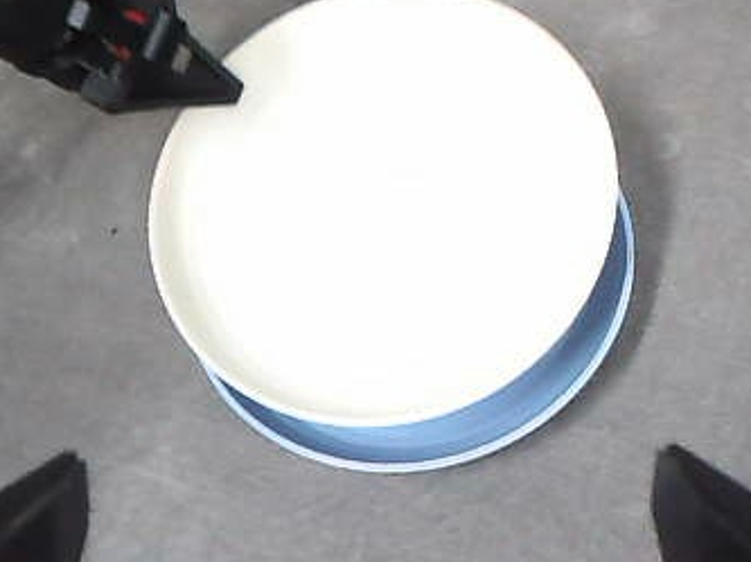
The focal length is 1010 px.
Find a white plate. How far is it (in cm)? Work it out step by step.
Position in the image: (380, 199)
Edges: (155, 283), (619, 178)
Apparent size = √((619 − 155)² + (283 − 178)²) = 476 px
True size ≈ 18.6 cm
Distance = focal length × true size ÷ apparent size = 1010 × 18.6 ÷ 476 = 39.5 cm
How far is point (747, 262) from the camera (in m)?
0.444
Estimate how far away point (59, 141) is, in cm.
54.7
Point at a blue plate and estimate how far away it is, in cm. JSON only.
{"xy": [522, 411], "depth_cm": 40.8}
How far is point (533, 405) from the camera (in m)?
0.408
